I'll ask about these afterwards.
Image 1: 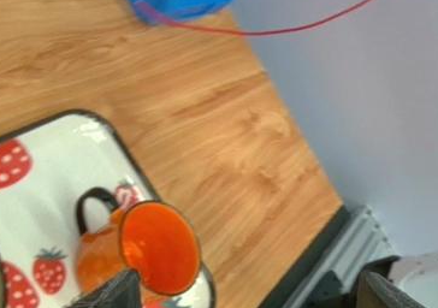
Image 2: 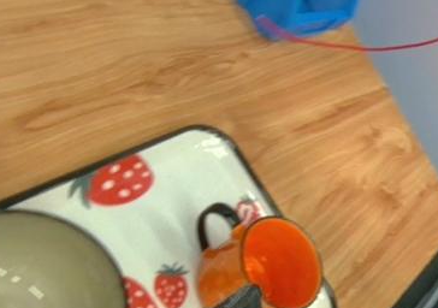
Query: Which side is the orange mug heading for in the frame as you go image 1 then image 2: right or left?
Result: right
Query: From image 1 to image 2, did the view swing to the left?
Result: yes
